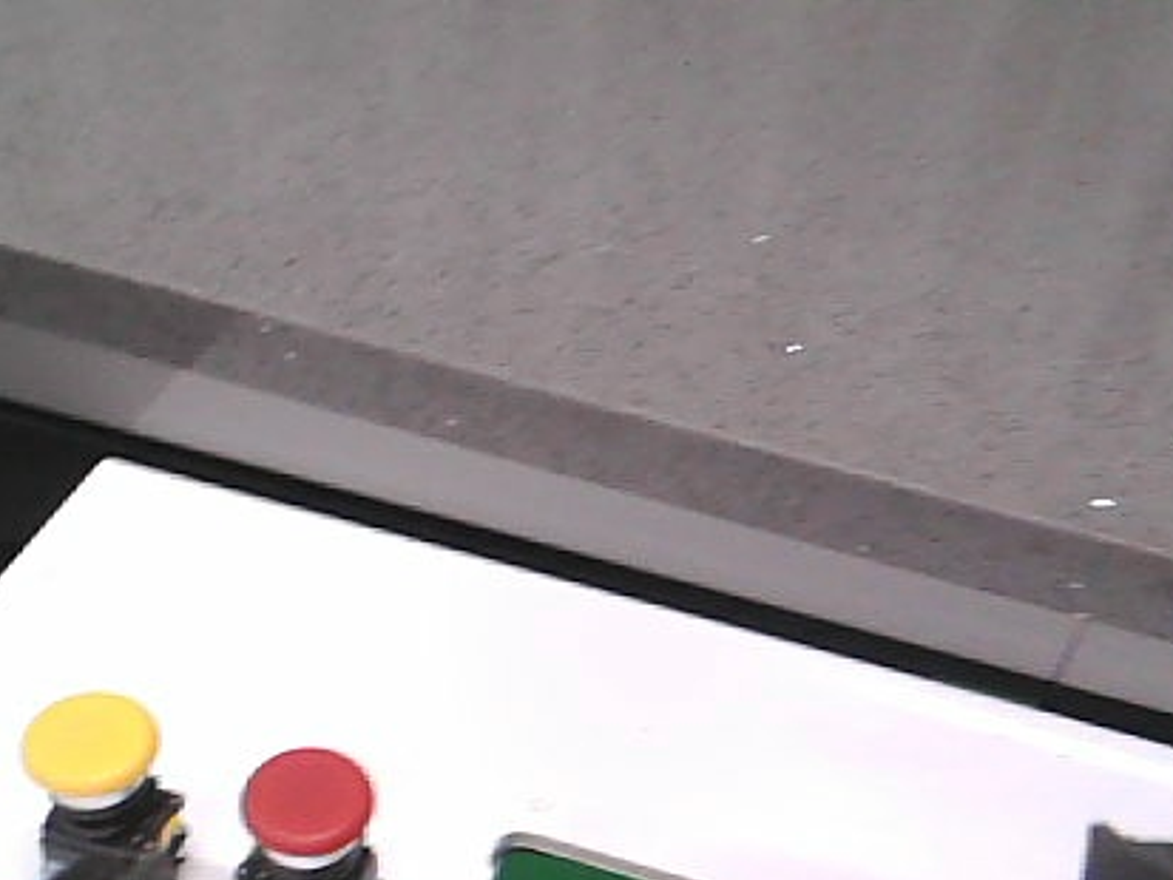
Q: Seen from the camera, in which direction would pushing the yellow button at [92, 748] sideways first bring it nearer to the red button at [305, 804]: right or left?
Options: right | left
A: right
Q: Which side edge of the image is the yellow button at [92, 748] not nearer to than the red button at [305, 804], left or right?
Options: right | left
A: right
